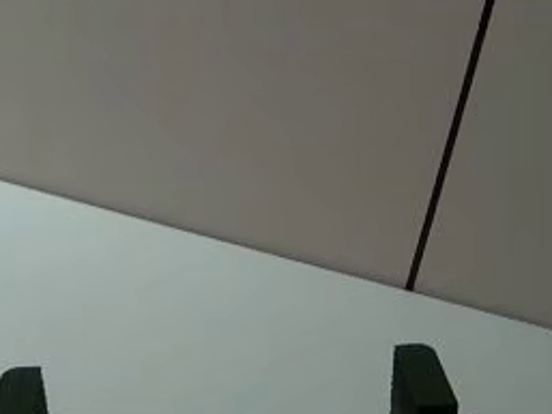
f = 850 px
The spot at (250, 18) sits 44.7 cm from the camera.
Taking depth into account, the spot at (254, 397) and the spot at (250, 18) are 19.6 cm apart.
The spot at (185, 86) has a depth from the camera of 47.8 cm.
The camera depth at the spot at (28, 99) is 50.7 cm.
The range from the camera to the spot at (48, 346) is 43.0 cm.
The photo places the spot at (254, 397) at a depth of 42.5 cm.
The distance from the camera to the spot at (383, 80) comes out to 44.7 cm.
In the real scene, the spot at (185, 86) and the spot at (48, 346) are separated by 16.1 cm, point to point.
